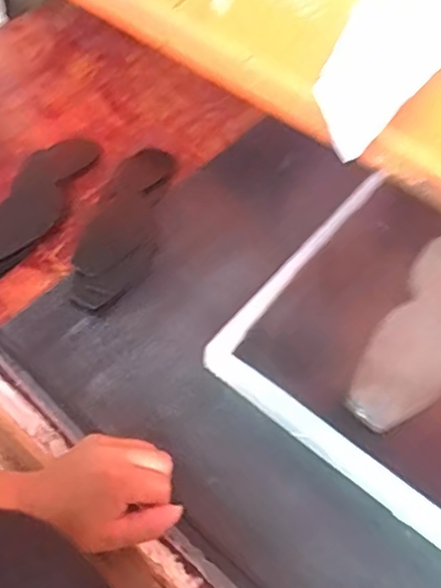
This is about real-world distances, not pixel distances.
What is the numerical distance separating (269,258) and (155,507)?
275 millimetres

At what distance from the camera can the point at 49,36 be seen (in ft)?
2.589

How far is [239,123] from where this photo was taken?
27.12 inches

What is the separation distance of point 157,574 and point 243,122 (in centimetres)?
49.0

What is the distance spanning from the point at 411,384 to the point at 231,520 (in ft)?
0.571

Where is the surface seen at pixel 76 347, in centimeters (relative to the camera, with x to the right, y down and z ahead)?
(-13.1, 4.8, 52.4)

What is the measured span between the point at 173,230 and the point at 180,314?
10.3 cm

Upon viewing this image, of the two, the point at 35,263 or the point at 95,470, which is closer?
the point at 95,470

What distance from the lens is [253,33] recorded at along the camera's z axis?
562 millimetres

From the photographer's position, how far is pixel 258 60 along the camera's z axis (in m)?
0.575

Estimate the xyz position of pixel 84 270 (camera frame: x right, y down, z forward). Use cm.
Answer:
(-13.0, -2.2, 55.5)

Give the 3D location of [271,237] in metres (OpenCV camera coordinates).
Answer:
(0.052, -0.057, 0.601)

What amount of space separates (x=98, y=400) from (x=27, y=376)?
2.72 inches

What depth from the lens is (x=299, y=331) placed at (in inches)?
20.13

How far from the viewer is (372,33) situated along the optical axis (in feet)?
1.491

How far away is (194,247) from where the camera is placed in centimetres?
59.0

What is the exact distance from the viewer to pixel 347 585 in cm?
43.8

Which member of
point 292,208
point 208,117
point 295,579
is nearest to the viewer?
point 295,579

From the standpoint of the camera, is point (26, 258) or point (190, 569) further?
point (26, 258)

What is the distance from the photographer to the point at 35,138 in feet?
2.234

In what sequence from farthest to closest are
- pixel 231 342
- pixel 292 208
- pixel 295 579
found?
pixel 292 208, pixel 231 342, pixel 295 579

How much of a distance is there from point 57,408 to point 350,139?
0.331 meters

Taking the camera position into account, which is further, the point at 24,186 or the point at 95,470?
the point at 24,186
